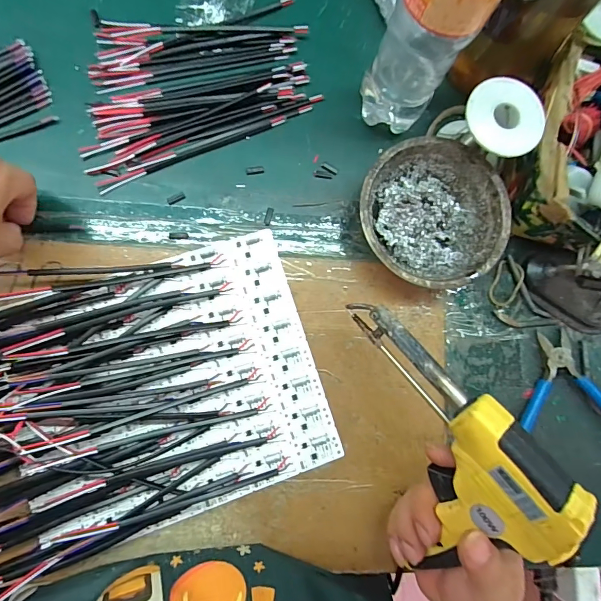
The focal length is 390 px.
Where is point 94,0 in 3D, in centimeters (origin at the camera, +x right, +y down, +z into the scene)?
(-18.5, -27.0, 35.3)

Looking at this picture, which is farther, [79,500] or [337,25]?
[337,25]

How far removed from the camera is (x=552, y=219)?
324 mm

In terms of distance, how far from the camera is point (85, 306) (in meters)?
0.318

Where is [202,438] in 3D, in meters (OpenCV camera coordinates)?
(-0.080, 0.112, 0.319)

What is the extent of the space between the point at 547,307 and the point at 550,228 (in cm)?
7.6

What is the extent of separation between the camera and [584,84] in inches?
13.62

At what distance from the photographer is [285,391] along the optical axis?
1.084ft

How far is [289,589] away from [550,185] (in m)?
0.366

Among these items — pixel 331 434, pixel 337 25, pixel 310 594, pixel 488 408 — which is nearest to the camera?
pixel 488 408

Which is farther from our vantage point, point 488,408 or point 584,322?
point 584,322

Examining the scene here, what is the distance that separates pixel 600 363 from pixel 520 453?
0.707 ft

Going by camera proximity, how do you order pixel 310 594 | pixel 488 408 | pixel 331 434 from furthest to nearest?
pixel 331 434 → pixel 310 594 → pixel 488 408

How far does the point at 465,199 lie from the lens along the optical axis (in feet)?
1.188

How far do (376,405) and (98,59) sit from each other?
1.271 feet

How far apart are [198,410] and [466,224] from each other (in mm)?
289

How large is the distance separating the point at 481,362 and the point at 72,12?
482 millimetres

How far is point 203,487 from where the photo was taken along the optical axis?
1.019 ft

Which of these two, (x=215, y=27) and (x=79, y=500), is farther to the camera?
(x=215, y=27)

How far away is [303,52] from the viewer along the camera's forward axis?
0.369 metres

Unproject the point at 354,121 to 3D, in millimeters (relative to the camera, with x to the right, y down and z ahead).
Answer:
(51, -170, 371)

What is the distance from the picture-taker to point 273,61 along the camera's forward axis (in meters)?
0.365

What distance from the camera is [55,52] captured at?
342 millimetres
